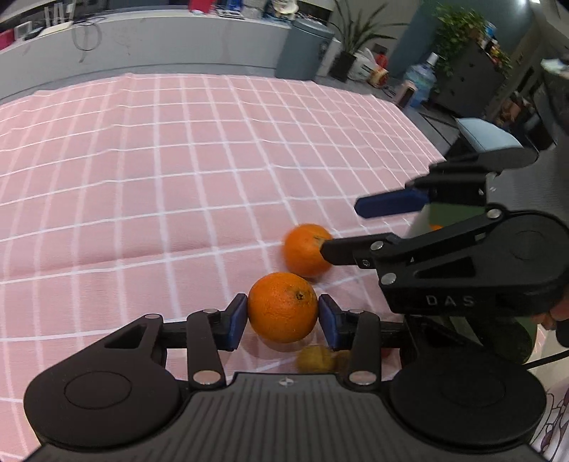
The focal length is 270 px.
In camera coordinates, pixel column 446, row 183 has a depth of 145 millimeters.
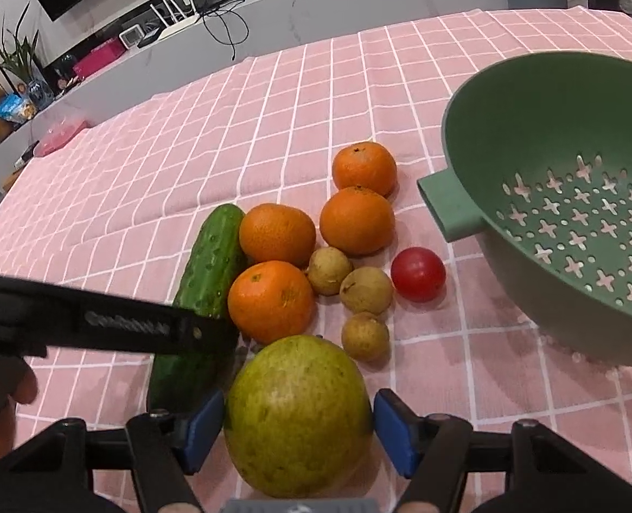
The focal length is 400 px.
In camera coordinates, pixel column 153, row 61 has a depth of 1570 millimeters.
